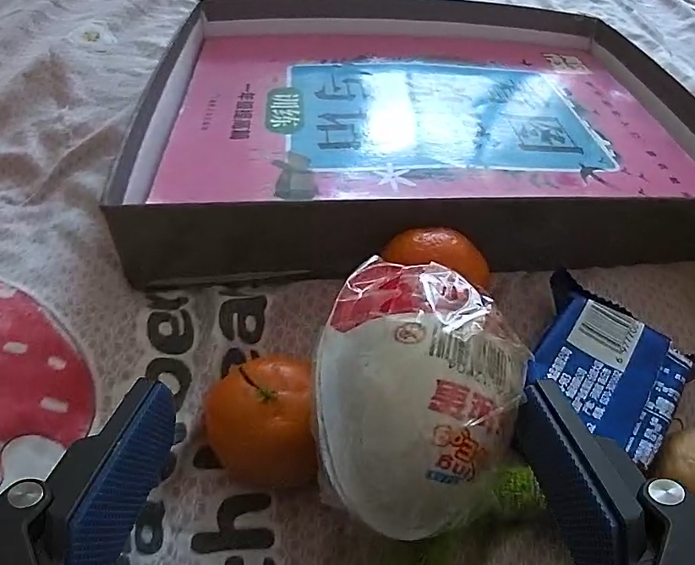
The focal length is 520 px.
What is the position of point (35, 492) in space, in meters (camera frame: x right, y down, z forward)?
(-0.051, 0.035, 0.070)

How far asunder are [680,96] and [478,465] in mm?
282

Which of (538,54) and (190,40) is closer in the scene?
(190,40)

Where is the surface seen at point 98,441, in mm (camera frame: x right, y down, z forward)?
(-46, 30, 87)

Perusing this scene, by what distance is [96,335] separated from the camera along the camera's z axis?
15.7 centimetres

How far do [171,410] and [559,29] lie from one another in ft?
1.214

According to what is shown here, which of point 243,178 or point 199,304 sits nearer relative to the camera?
point 199,304

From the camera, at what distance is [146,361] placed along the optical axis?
15.6 centimetres

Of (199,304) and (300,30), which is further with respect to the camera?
(300,30)

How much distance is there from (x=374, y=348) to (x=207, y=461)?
2.77 inches

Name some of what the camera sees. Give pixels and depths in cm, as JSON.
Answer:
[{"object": "walnut", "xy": [694, 455], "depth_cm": 12.7}, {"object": "orange", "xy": [260, 421], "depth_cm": 13.1}, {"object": "dark shallow box", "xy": [225, 246], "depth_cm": 17.2}, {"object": "blue snack pack", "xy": [610, 373], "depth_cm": 14.3}]

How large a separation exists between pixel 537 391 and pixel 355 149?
0.522 feet

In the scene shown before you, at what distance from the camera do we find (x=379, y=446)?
0.329 ft

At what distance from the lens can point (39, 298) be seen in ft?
0.528

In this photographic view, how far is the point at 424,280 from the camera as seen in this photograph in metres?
0.120

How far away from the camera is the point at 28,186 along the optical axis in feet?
0.711

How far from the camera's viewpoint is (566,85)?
30.0 cm

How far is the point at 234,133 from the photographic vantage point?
0.240 metres
